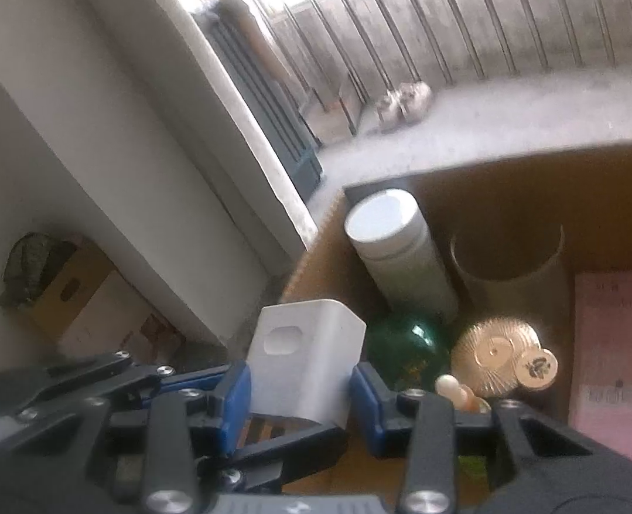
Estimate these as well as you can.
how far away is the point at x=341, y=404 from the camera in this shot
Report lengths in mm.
137mm.

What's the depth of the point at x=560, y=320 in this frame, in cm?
26.0cm.

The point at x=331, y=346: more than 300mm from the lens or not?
No.

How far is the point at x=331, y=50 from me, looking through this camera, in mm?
2045mm.

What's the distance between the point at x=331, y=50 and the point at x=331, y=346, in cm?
219.0cm.

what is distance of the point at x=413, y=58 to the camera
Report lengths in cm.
187.3cm.

